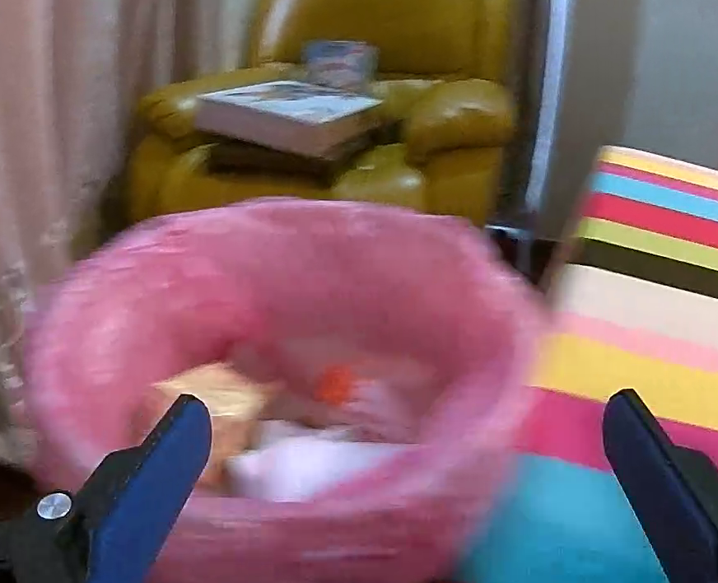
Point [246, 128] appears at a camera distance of 0.97 m.
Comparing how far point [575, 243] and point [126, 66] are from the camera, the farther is point [126, 66].
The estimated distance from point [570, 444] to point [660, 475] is 0.14 m.
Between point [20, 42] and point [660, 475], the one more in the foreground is point [660, 475].
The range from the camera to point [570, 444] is 0.21 m.
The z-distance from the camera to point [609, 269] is 0.33 m.
